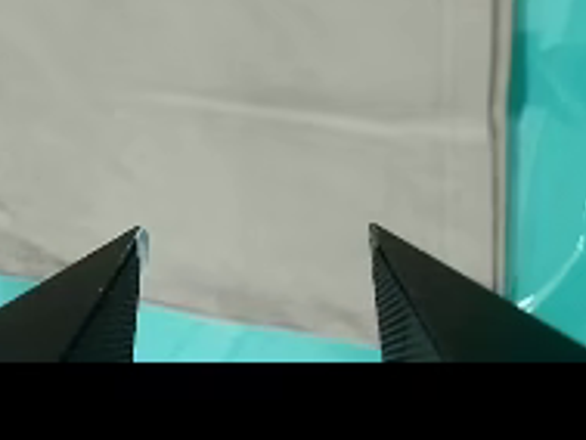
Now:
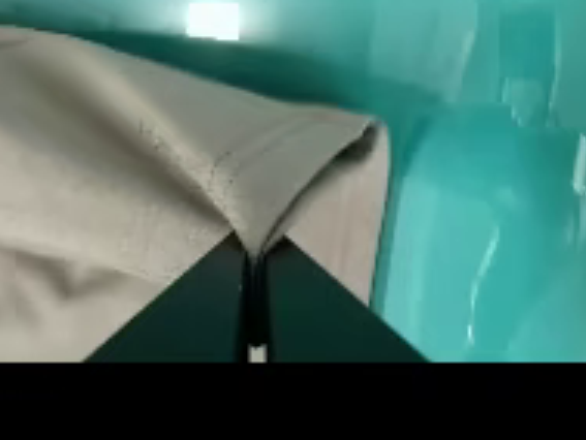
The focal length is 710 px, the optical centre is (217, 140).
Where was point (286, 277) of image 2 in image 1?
on the gripper
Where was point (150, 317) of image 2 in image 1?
on the gripper
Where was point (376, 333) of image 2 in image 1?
on the gripper
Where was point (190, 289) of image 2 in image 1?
on the gripper
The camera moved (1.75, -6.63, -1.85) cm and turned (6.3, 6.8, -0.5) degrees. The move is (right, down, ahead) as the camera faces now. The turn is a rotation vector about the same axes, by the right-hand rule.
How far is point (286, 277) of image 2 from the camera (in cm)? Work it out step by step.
Match in image 1: it moves with the camera, so can't triangulate
Depth ~ 13.4 cm
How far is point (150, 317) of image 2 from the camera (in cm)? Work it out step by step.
Match in image 1: it moves with the camera, so can't triangulate
Depth ~ 11.8 cm
